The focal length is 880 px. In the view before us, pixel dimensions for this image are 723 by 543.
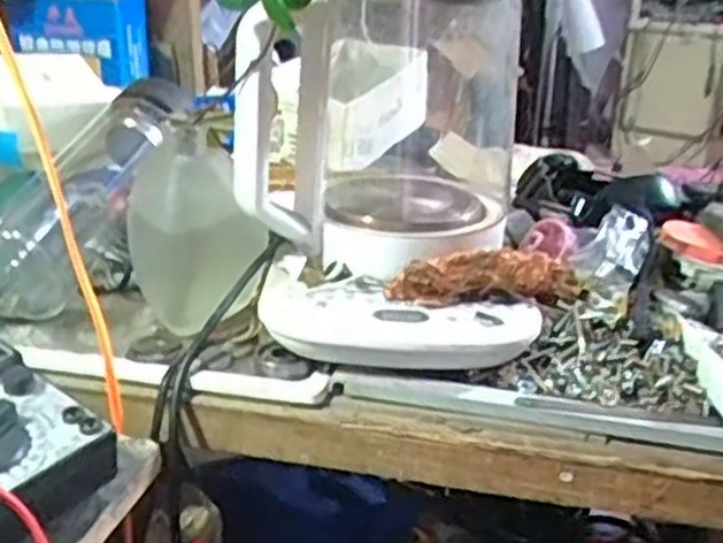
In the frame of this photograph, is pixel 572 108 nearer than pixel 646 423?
No

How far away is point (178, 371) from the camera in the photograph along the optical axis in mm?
508

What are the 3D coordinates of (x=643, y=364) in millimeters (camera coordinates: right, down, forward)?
(162, 53, 505)

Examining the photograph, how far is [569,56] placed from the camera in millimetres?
2188

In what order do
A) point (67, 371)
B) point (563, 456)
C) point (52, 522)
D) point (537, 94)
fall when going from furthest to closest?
point (537, 94), point (67, 371), point (563, 456), point (52, 522)

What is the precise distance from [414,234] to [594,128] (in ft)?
7.819

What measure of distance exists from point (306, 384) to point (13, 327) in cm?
20.5

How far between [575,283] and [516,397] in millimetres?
100

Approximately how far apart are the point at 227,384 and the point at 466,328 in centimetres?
14.1

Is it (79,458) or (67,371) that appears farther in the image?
(67,371)

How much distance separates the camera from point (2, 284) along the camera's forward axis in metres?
0.560

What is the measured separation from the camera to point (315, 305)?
0.522 metres

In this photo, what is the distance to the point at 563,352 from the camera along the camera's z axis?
51.5 centimetres

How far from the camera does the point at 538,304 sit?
0.535 metres

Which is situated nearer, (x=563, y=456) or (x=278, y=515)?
(x=563, y=456)

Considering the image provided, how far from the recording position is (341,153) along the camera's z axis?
25.90 inches

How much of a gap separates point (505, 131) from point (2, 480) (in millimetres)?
433

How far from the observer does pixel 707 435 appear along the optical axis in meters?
0.460

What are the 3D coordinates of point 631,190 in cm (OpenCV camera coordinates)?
(19.3, -5.8, 62.9)

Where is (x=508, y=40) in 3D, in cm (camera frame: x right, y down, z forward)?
(9.1, -14.2, 54.2)

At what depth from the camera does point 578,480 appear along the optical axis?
1.509 ft

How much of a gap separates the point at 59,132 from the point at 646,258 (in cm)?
44.2

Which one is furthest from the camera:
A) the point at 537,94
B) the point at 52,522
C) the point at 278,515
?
the point at 537,94
